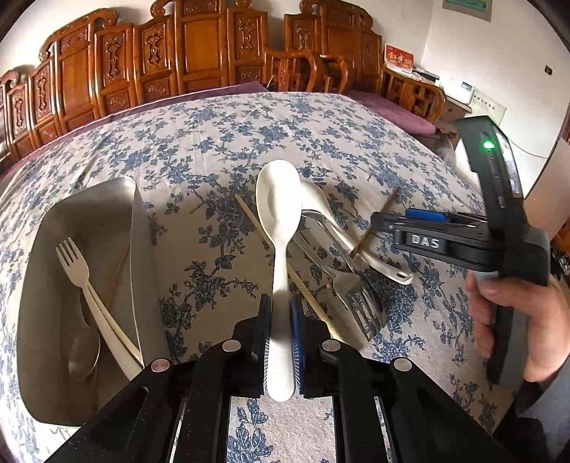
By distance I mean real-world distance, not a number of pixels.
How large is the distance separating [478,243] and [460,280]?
0.137 metres

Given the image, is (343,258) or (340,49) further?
(340,49)

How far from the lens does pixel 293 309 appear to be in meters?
0.106

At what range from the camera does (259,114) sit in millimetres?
435

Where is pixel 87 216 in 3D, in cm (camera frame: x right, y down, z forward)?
(-21.0, -2.0, 18.0)

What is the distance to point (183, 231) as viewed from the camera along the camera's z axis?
21.2 centimetres

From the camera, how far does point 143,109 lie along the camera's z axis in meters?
0.797

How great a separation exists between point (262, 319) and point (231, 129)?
36.4cm

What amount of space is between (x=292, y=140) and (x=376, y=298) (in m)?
0.282

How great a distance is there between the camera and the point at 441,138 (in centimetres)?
127.8

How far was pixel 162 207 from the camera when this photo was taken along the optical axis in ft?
0.762

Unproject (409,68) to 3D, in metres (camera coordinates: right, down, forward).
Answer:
(0.934, -1.237, 1.222)

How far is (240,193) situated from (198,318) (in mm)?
149

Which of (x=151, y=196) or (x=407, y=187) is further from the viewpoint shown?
(x=407, y=187)

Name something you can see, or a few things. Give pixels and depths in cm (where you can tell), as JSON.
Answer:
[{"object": "metal fork", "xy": [351, 289], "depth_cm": 16.7}, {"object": "metal spoon", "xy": [84, 349]}, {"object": "pale chopstick", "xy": [300, 285], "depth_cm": 18.2}, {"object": "white fork", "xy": [79, 274]}, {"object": "blue-flowered desk", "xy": [214, 146], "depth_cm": 32.9}, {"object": "metal tray", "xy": [93, 210], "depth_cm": 18.1}]

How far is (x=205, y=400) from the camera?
4.9 centimetres

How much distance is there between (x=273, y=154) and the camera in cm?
32.2
